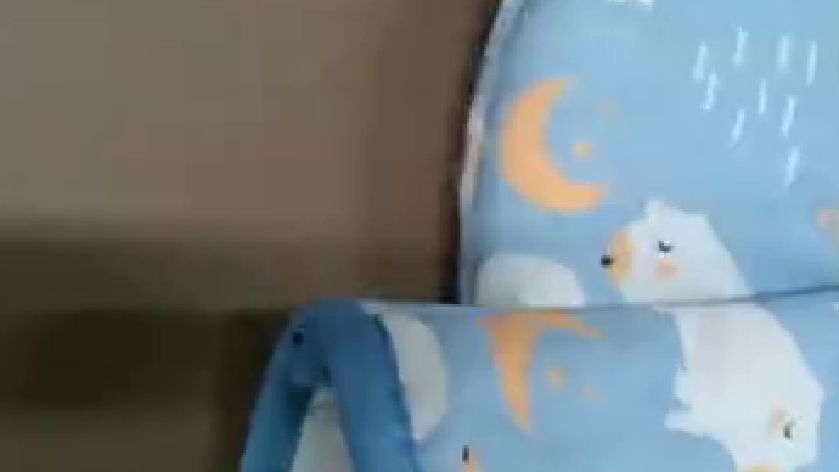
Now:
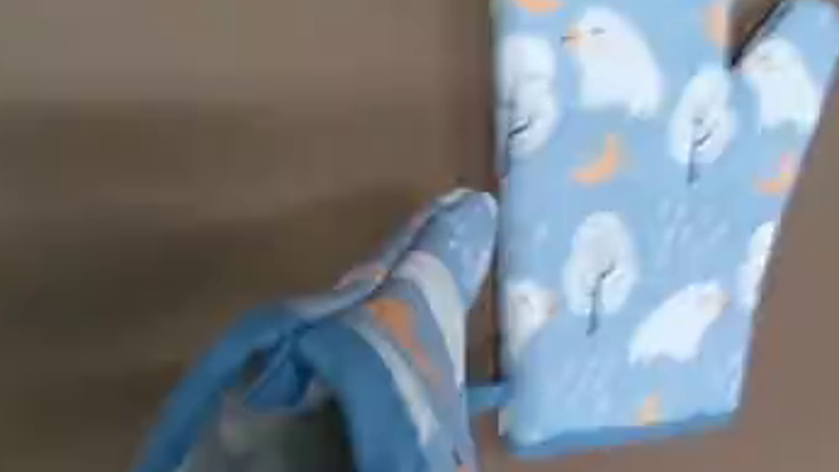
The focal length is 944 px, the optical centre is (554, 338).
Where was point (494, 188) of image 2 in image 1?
out of view
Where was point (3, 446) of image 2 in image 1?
out of view
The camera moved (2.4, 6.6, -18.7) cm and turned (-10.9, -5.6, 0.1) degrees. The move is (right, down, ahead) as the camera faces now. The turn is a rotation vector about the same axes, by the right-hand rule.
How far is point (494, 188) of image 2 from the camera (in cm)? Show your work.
In image 1: out of view, so can't triangulate
Depth: about 39.4 cm
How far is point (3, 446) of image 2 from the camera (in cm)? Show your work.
In image 1: out of view, so can't triangulate
Depth: about 34.5 cm
